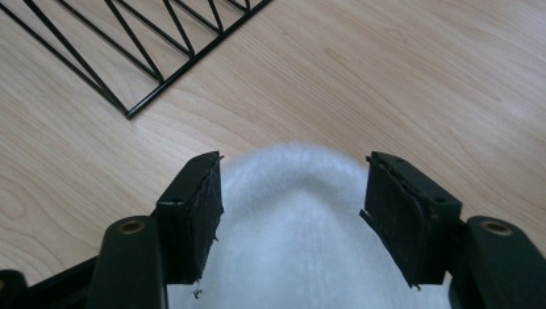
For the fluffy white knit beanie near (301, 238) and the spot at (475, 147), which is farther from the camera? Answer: spot at (475, 147)
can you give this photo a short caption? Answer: gripper around something white and fuzzy
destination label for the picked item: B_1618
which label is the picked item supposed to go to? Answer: it's supposed to go to B_1618.
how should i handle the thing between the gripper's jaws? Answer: hold it gently, since it looks soft and could get snagged.
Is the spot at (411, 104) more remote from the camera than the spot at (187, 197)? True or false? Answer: True.
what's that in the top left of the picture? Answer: it's part of a black wire frame, maybe a rack or basket.
